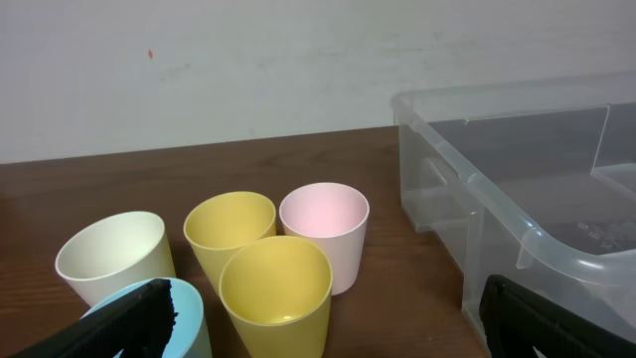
**Question:** If the white cup at pixel 115,255 were pushed straight toward the pink cup at pixel 325,207, which way would it move from the camera's view, right or left? Format: JSON
**Answer:** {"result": "right"}

**Question:** If the photo were cut vertically halfway between the white cup at pixel 115,255 and the pink cup at pixel 325,207, would the white cup at pixel 115,255 be on the left or right piece? Format: JSON
**Answer:** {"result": "left"}

